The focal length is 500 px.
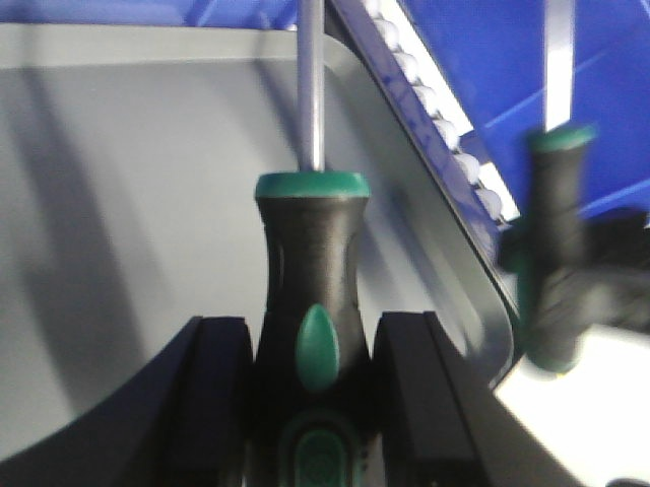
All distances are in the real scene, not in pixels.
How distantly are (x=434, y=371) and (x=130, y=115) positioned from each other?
0.709 ft

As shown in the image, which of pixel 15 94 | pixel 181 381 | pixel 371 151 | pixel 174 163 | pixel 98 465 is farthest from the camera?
pixel 371 151

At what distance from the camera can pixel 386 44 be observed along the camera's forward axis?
392mm

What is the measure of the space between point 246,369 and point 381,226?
9.49 inches

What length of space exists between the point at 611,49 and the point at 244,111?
0.28m

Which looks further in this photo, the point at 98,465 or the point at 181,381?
the point at 181,381

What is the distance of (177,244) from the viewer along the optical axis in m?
0.24

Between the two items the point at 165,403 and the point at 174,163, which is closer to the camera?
the point at 165,403

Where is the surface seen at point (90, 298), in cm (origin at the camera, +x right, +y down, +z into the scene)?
(-9.0, 3.1, 20.4)

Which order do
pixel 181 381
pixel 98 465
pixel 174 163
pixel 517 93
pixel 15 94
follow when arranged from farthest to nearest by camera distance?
1. pixel 517 93
2. pixel 174 163
3. pixel 15 94
4. pixel 181 381
5. pixel 98 465

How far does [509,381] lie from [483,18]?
29.9 cm

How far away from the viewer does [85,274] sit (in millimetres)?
207

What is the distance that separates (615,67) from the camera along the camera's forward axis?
37.4 centimetres

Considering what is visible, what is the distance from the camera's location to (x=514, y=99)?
43.1 centimetres

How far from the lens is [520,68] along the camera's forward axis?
0.42 metres

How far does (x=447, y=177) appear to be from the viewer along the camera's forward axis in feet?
1.18

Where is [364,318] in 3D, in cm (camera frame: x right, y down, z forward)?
(2.8, 5.4, 28.2)

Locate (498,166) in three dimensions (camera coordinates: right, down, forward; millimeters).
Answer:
(163, -49, 447)

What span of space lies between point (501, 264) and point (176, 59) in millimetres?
206

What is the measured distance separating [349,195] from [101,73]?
7.94 inches

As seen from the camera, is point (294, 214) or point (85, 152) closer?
point (294, 214)

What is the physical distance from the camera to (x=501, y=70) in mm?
431

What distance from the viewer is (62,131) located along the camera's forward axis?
227mm
